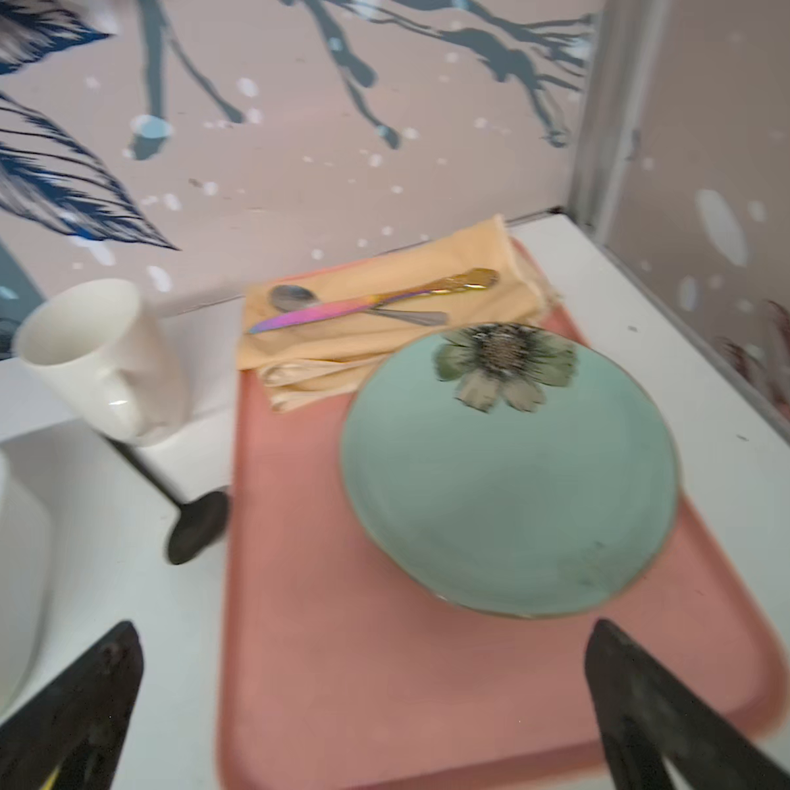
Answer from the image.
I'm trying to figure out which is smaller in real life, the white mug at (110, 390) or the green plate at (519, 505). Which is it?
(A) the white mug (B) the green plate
A

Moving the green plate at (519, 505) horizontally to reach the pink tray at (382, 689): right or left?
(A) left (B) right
A

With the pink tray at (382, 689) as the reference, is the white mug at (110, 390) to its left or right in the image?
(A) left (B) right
A

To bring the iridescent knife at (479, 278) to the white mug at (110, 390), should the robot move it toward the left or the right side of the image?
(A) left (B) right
A

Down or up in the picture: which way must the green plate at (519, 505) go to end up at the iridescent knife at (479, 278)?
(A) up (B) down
A

